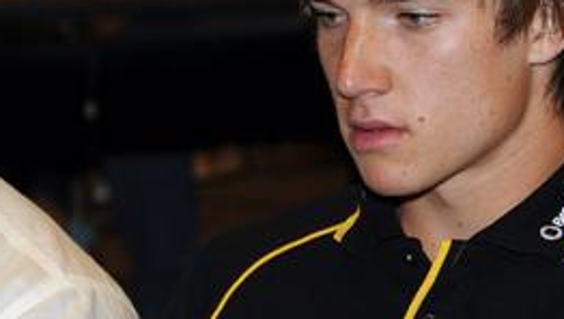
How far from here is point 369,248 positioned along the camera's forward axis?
392 centimetres

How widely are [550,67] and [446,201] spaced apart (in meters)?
0.17

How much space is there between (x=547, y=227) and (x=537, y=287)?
0.07m

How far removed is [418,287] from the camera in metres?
3.82

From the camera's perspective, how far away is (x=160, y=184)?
9.94m

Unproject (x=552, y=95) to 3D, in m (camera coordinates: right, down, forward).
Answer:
(0.27, -0.06, 3.87)

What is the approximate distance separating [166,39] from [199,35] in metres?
0.07

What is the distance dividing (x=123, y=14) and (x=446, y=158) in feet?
17.0

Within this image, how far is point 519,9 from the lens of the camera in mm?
3735

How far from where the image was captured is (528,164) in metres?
3.84

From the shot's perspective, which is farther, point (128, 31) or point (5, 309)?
point (128, 31)

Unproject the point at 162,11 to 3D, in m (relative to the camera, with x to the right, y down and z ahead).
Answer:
(-0.27, -0.34, 8.97)

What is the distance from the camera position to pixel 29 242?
167 inches

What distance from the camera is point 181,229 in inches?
394

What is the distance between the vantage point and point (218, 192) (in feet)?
38.5

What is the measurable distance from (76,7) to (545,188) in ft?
16.0

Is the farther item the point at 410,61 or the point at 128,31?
the point at 128,31

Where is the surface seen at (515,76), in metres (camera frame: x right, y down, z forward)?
(0.22, -0.08, 3.77)

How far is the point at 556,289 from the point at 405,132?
20 centimetres

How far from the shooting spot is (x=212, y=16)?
29.6 ft
